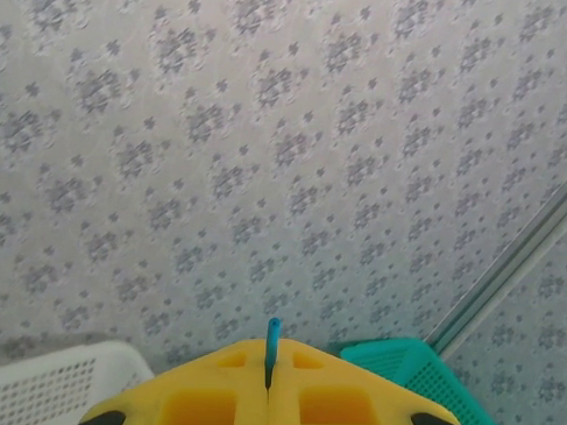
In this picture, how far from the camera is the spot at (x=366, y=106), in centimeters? It's roughly 56 centimeters from the lens.
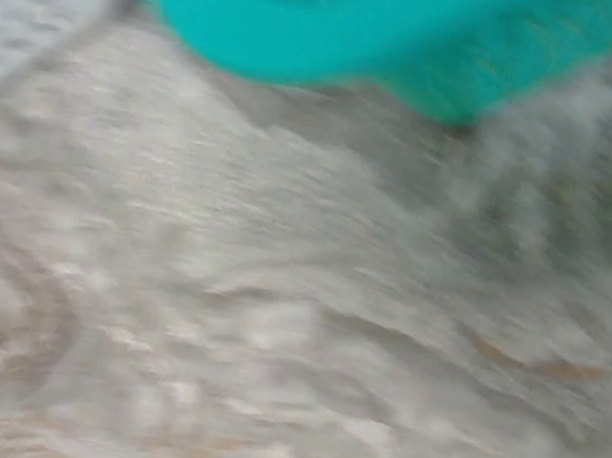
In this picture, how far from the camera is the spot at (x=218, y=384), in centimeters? It's roughly 20 centimeters from the lens.
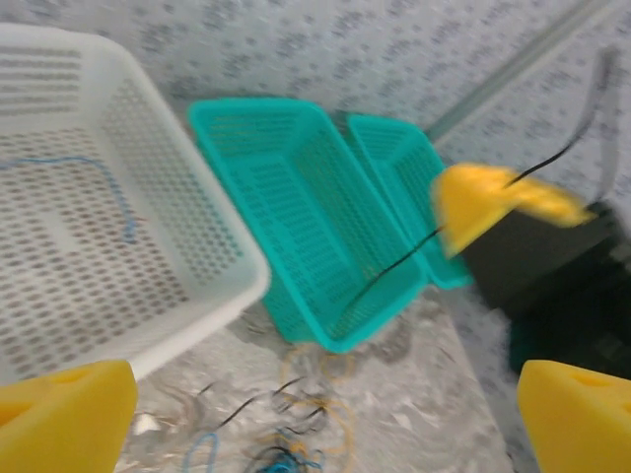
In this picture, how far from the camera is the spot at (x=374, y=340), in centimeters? It's roughly 61 centimeters from the lens.
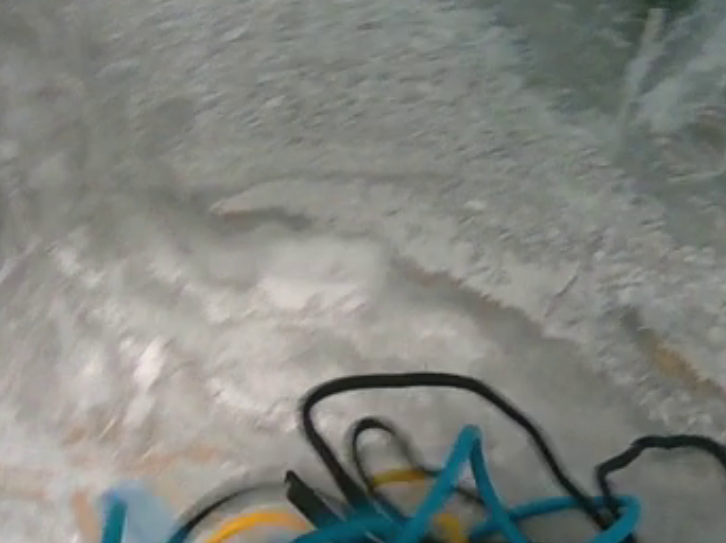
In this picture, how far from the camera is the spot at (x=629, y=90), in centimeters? It's roughly 14 centimeters from the lens.
